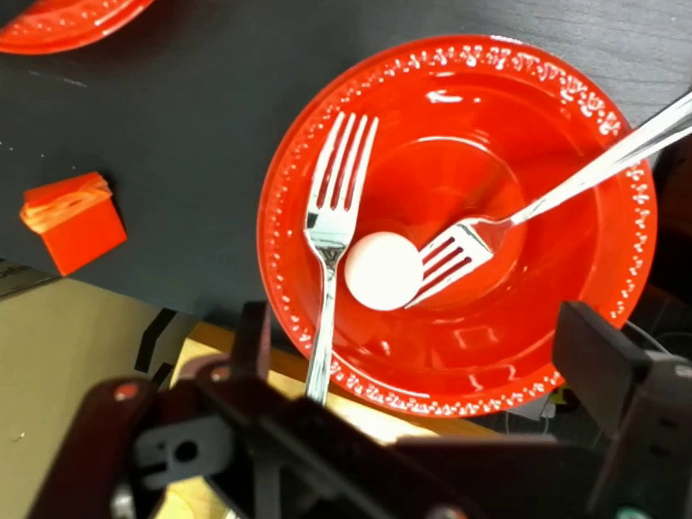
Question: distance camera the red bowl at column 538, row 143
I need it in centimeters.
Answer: Maybe 25.3 centimeters.

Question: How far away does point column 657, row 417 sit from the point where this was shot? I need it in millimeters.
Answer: Roughly 97 millimeters.

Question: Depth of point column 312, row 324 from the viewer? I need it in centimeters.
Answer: 25.5 centimeters.

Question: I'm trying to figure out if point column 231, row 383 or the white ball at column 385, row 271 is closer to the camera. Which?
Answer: Point column 231, row 383, I think.

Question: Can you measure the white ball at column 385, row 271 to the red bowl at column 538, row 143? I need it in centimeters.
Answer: Just about 9.3 centimeters.

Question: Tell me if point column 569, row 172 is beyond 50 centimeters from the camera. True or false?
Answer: False

